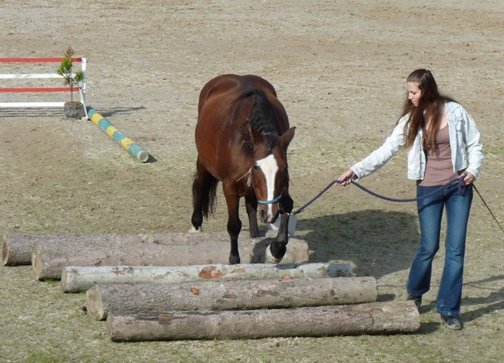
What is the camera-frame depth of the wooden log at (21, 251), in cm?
1618.7
